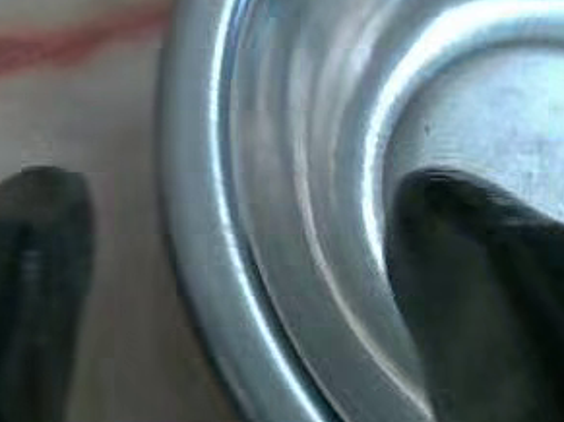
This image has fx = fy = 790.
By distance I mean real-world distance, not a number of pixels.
- how far away is pixel <549, 171> from pixel <47, 130>
Use a full sentence.
- distance from pixel <47, 130> to pixel <549, 171> is roughly 8.9 cm
- Which one is more in the foreground, pixel <219, 372> or pixel <326, 0>? Use a full sentence.
- Of pixel <219, 372> and pixel <326, 0>, the camera is closer to pixel <219, 372>.
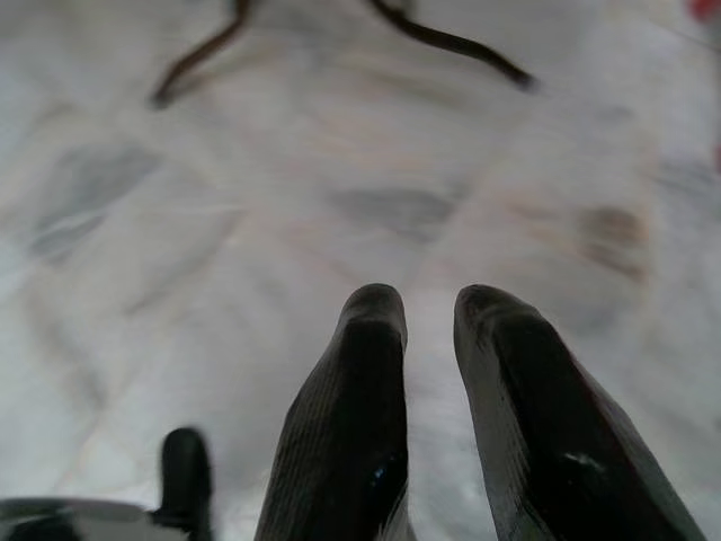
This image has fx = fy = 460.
- how far away is pixel <665, 82> from pixel <642, 40>
Use a full sentence.
- distance from pixel <642, 40> to pixel <665, 82> is roughly 8.7 cm
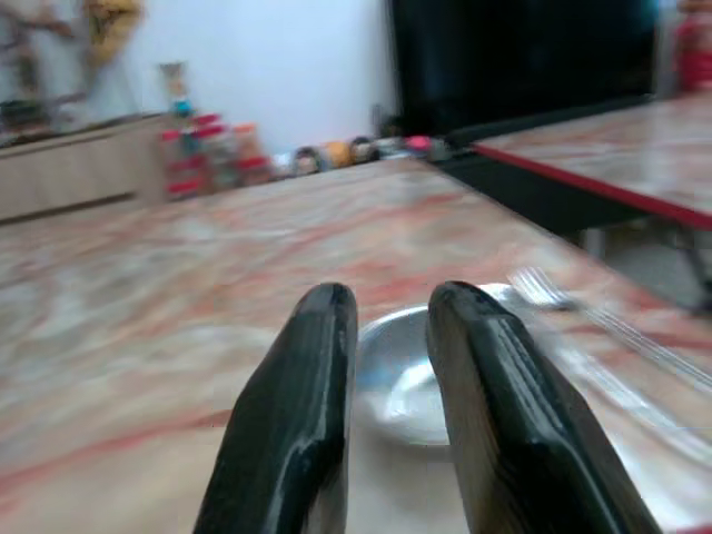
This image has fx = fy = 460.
- how far away is pixel <56, 474> from pixel <114, 423>
Use a full sentence.
- distance from pixel <114, 423> to pixel <56, 474> is roughly 4.4 cm
